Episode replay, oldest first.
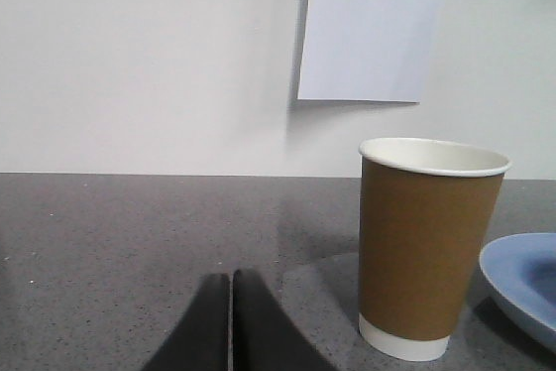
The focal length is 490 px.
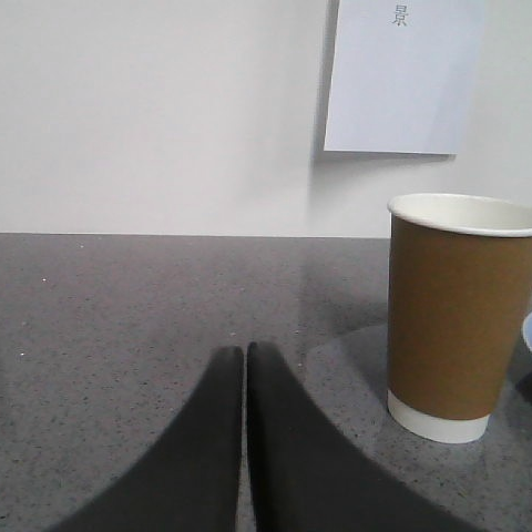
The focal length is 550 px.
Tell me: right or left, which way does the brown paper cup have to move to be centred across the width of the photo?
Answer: left
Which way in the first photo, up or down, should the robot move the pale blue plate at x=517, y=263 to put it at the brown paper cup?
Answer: up
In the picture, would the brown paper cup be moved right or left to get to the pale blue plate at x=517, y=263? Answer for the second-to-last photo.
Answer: right
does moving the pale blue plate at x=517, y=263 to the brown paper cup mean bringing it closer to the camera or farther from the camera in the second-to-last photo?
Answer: closer
